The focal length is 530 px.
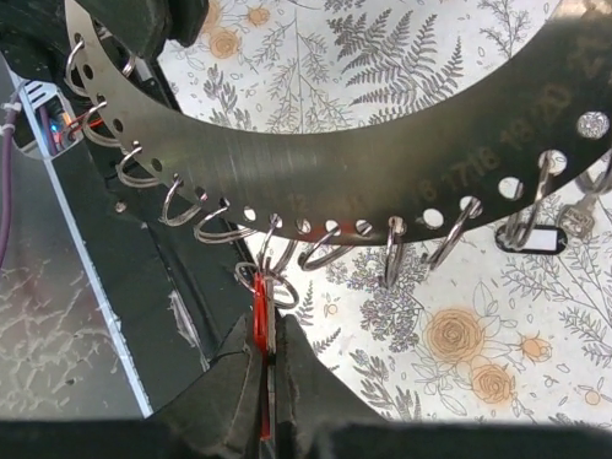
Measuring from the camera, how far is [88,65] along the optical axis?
14.4 centimetres

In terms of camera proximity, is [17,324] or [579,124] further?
[17,324]

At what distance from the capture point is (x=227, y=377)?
0.308 ft

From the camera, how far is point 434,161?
9.9 centimetres

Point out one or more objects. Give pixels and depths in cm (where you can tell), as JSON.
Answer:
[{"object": "band", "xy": [436, 144]}, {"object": "small red-headed key", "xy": [261, 319], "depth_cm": 12.5}]

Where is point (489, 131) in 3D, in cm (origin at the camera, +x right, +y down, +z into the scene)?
(3.0, -1.6, 9.1)

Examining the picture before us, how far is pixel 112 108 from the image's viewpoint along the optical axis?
5.62 inches

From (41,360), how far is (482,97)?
458 millimetres

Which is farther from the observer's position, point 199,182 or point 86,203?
point 86,203

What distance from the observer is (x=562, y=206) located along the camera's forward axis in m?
0.398

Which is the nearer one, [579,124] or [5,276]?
[579,124]

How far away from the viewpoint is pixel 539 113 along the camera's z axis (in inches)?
3.36

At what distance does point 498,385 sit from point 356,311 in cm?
11.3

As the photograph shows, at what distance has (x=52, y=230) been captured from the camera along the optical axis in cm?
46.9

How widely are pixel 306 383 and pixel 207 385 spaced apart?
1.7 cm

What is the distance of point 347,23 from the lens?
464 millimetres

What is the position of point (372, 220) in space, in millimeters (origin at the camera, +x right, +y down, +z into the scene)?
(14, -2, 112)
